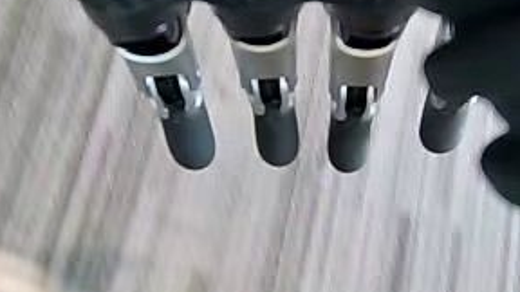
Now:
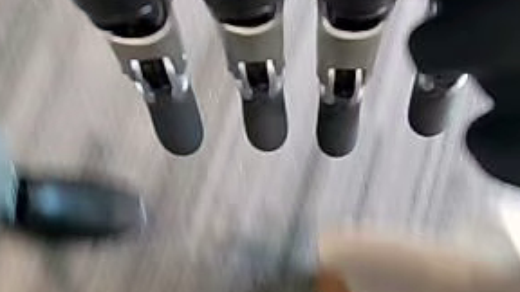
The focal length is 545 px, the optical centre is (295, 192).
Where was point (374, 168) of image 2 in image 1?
[457, 269]
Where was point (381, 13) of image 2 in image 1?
on the gripper
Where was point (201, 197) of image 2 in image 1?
out of view
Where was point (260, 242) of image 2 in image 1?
out of view
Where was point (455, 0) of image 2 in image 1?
on the gripper
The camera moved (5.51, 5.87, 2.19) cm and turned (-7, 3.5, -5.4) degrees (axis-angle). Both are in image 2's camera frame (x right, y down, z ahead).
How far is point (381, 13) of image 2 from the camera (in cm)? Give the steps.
Match in image 1: it moves with the camera, so can't triangulate
Depth by eye ≈ 12.5 cm
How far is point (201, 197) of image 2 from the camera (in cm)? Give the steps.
Match in image 1: out of view, so can't triangulate
Depth by eye ≈ 55.2 cm
